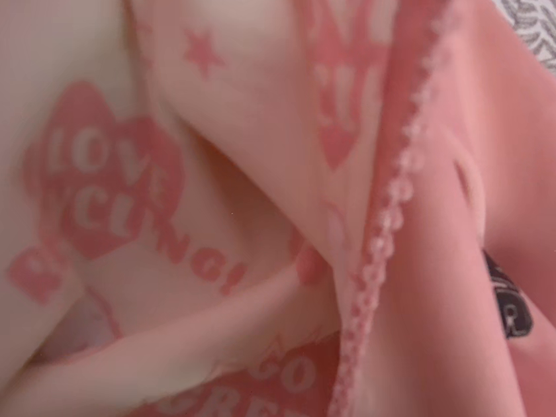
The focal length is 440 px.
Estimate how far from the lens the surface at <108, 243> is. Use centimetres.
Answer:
10 centimeters.
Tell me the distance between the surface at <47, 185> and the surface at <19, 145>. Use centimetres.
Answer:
1 centimeter.
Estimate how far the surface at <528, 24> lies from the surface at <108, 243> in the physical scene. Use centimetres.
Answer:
15 centimeters.
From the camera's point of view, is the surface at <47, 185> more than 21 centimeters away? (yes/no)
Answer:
No.
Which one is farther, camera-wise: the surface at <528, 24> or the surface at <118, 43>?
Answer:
The surface at <528, 24>.
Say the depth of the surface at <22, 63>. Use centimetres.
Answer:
8 centimeters.
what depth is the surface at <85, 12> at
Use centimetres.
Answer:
8 centimeters.
